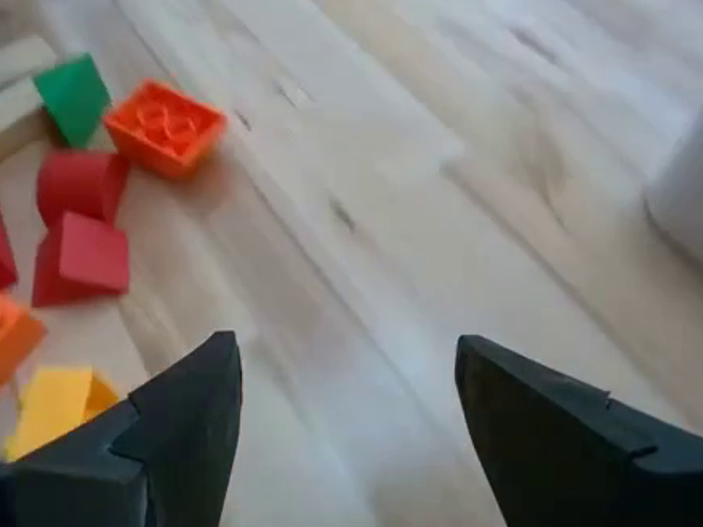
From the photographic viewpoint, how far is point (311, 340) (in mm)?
201

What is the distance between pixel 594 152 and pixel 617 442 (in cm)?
22.1

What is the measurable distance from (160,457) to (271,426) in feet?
0.418

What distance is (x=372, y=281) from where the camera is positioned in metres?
0.215

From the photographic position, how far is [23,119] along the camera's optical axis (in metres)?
0.236

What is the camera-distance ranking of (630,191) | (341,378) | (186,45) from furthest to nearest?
(186,45)
(630,191)
(341,378)

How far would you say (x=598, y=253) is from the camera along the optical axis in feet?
0.746

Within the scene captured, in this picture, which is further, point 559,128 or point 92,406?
point 559,128

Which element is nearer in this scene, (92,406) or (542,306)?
(92,406)

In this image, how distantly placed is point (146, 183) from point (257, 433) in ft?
0.415

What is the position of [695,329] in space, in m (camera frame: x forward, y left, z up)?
(0.212, -0.132, -0.025)

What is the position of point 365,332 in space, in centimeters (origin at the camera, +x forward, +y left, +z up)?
(20.3, -0.5, -2.7)

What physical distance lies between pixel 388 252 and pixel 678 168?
0.118 meters

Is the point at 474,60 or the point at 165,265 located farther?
the point at 474,60

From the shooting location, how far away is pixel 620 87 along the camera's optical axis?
0.919 ft

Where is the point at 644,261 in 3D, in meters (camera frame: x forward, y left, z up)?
(0.226, -0.120, 0.001)

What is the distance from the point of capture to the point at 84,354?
0.192m

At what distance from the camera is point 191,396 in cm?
7.4

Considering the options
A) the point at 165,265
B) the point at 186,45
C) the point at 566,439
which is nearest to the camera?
the point at 566,439

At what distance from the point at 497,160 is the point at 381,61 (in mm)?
86

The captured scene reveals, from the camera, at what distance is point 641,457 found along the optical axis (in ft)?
0.204

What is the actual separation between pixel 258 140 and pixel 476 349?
0.600 ft

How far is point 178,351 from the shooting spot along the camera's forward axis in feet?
0.640
